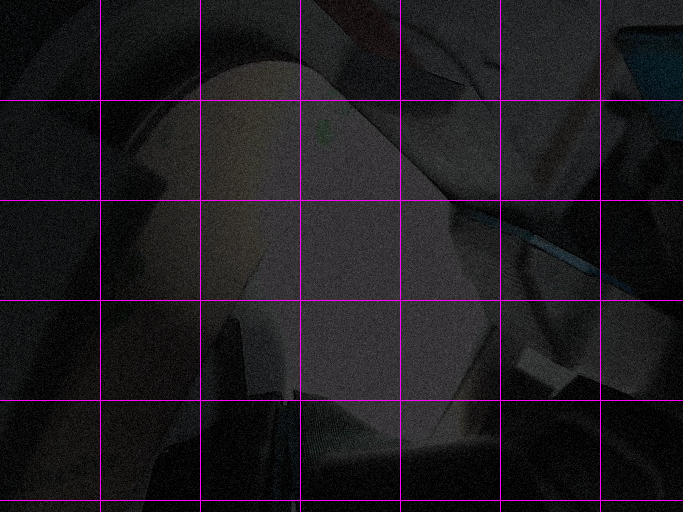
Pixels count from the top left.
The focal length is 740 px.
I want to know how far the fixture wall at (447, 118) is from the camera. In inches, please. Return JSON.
{"estimate_in": 4.1}
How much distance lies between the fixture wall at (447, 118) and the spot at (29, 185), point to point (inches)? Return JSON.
{"estimate_in": 2.4}
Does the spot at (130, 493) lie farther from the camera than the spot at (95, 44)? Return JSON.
{"estimate": true}
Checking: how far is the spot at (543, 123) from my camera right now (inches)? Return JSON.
{"estimate_in": 69.6}
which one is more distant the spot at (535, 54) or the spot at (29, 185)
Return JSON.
{"estimate": "spot at (535, 54)"}
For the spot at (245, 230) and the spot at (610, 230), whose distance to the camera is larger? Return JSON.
{"estimate": "spot at (610, 230)"}
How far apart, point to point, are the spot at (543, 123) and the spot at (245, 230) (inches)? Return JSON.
{"estimate_in": 69.8}
